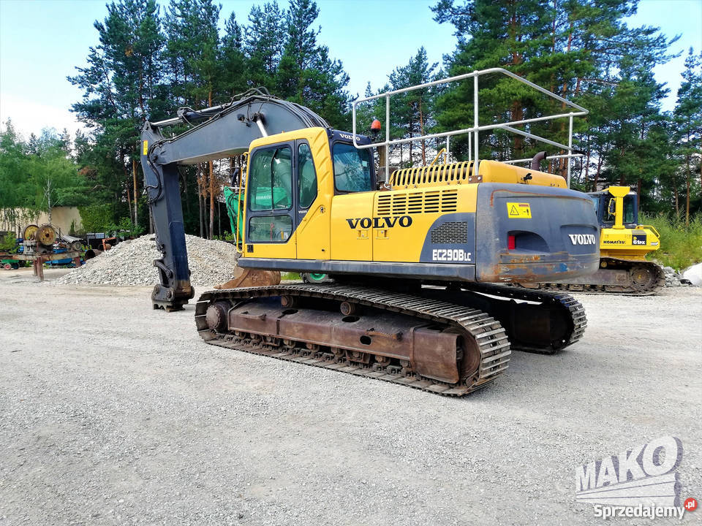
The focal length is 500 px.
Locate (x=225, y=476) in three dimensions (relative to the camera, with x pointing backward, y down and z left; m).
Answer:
(-3.23, 1.38, 0.81)

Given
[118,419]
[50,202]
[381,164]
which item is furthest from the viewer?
[50,202]

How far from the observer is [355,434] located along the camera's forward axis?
3.88 metres

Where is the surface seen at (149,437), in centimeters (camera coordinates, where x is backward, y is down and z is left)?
(-386, 135, 156)

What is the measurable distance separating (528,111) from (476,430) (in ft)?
70.1

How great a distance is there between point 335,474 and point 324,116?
25.9 m

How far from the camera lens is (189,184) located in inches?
1547

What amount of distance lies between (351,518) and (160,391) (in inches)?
114

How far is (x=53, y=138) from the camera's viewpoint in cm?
6869

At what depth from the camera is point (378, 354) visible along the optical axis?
5.32m

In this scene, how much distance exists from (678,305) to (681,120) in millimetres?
30259

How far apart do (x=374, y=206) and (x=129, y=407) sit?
3.04 m

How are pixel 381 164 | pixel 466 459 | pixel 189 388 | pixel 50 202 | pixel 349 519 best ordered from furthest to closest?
pixel 50 202 → pixel 381 164 → pixel 189 388 → pixel 466 459 → pixel 349 519

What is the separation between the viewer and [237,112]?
7535mm

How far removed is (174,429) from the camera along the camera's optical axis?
4004 millimetres

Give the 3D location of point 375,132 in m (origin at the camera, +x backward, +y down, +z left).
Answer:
(-5.98, -1.57, -0.29)

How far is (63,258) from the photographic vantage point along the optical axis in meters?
23.3

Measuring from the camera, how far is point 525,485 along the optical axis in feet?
10.2

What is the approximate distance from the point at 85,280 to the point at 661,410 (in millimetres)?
17659

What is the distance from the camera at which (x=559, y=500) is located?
2.95 meters

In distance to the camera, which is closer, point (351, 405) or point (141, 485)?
point (141, 485)

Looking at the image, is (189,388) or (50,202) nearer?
(189,388)

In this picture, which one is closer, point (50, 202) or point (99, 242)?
point (99, 242)
